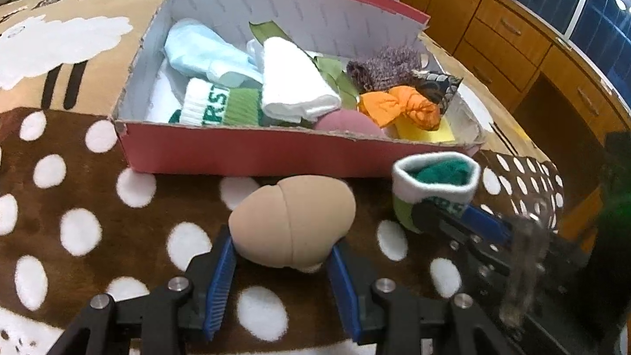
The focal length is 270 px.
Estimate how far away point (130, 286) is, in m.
0.109
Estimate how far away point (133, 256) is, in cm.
12.0
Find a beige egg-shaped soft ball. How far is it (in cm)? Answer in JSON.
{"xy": [292, 222], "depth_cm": 10.0}
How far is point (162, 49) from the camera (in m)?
0.212
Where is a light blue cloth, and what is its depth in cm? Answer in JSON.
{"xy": [201, 54], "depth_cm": 17.7}
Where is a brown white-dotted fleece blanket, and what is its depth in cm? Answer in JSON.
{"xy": [70, 197], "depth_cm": 12.6}
